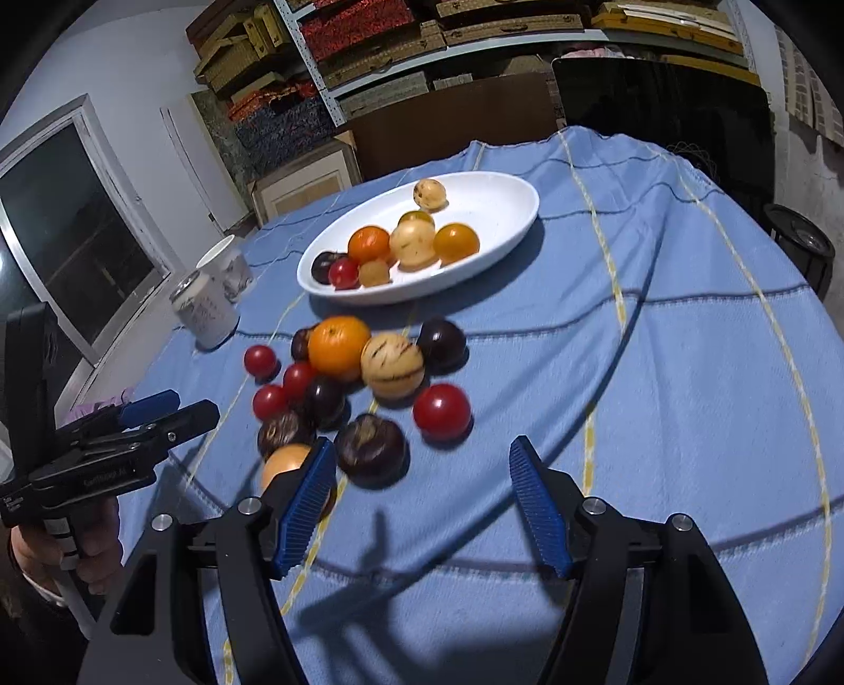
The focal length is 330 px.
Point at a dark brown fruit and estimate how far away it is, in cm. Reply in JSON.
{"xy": [371, 449], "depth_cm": 16.0}
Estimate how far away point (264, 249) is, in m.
0.551
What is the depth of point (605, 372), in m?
0.152
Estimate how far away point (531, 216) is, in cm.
23.6
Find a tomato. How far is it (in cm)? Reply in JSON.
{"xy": [442, 412], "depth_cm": 15.9}
